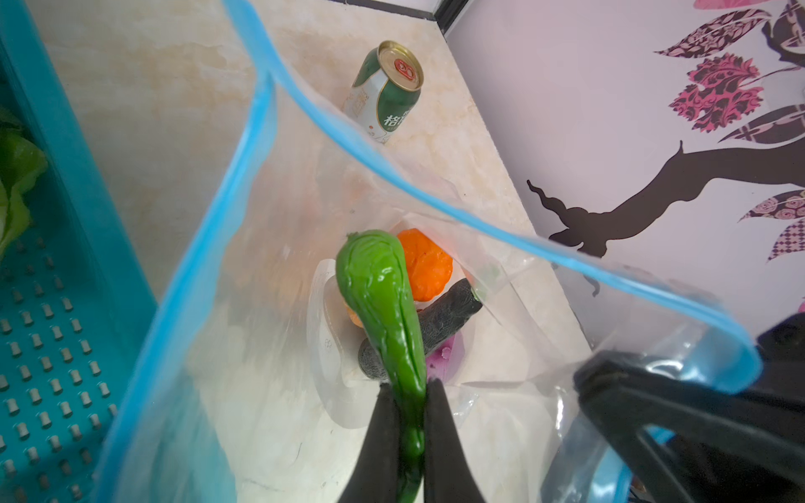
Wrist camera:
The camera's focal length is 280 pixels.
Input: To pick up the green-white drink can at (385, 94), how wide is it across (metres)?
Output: 0.062 meters.
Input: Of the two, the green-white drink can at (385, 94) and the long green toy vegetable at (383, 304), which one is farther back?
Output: The green-white drink can.
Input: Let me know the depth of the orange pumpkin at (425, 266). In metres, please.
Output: 0.295 meters.
